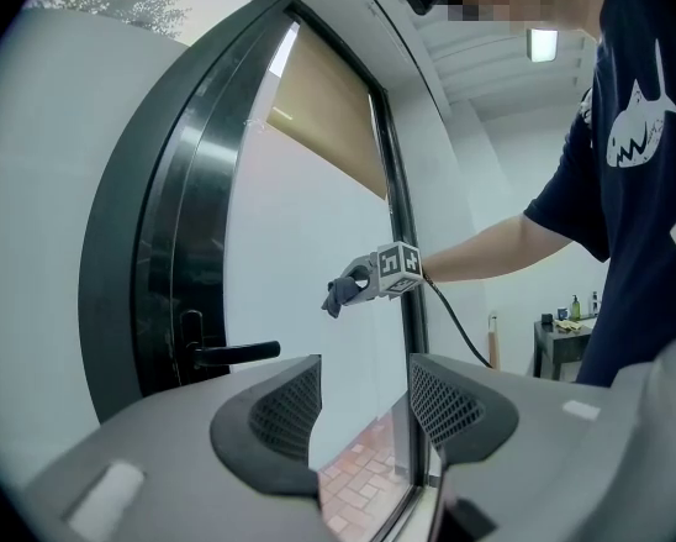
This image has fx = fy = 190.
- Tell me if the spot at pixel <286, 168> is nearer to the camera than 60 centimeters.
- yes
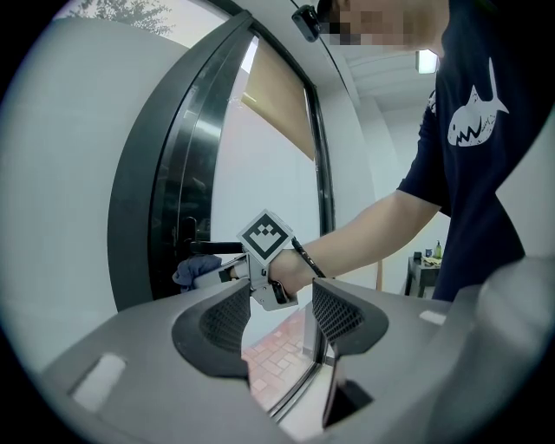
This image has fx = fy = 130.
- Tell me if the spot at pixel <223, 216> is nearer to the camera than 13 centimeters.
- no
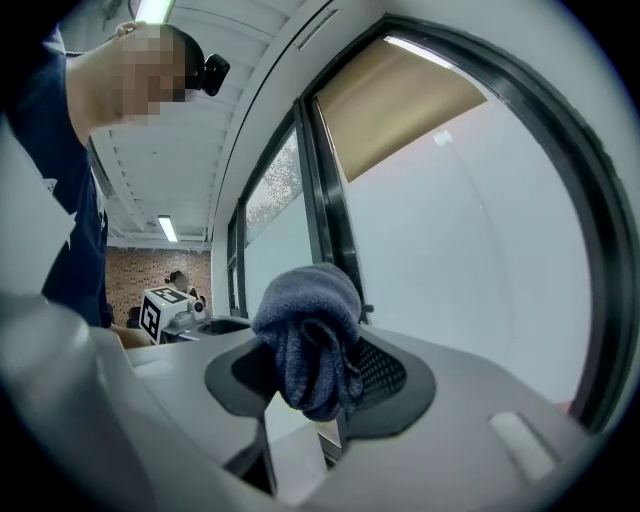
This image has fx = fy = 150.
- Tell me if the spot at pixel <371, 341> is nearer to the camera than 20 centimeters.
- yes
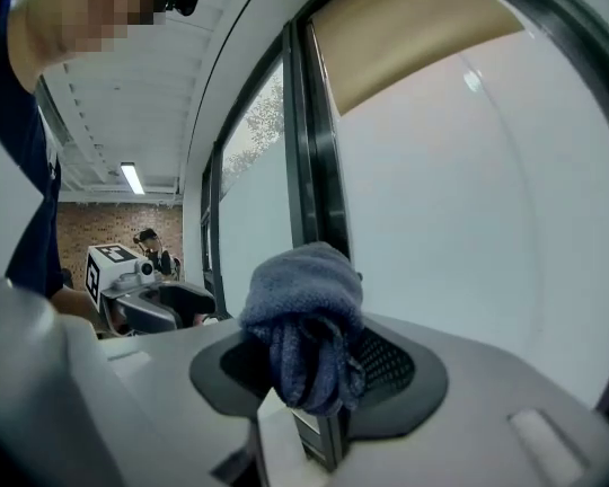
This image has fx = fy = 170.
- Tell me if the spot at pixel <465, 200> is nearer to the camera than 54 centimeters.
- yes
